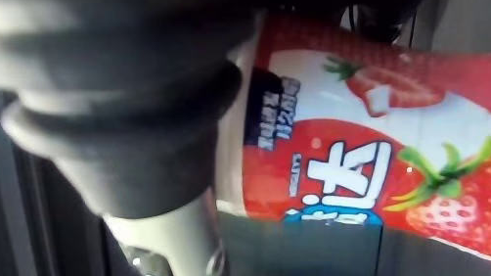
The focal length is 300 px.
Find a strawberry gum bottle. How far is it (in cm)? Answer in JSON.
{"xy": [455, 150], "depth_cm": 7.3}
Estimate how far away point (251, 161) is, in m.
0.078
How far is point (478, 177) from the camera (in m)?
0.074
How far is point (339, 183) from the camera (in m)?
0.078
